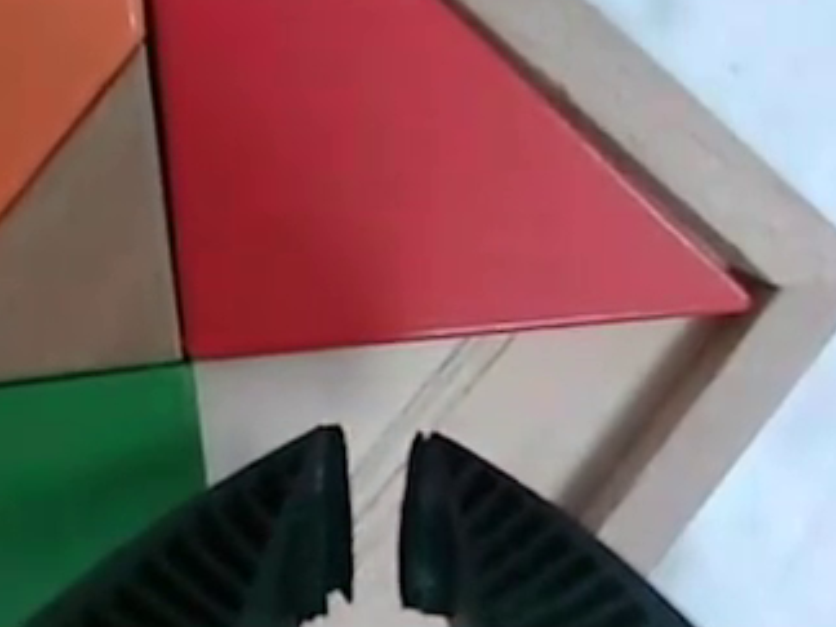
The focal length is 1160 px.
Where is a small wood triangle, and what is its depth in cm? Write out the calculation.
Position in the image: (65, 290)
Endpoints: (2, 220), (174, 360)
Size in the image = √((174 - 2)² + (360 - 220)²) = 222 px
True size ≈ 2.4 cm
Distance = focal length × true size / size in the image = 1160 × 2.4 / 222 = 12.5 cm
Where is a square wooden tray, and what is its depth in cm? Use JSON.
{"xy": [628, 419], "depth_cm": 14.9}
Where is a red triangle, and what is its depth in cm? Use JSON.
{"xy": [380, 187], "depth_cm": 13.3}
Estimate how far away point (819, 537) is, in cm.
15.8
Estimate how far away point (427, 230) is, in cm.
13.5
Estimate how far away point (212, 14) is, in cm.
12.7
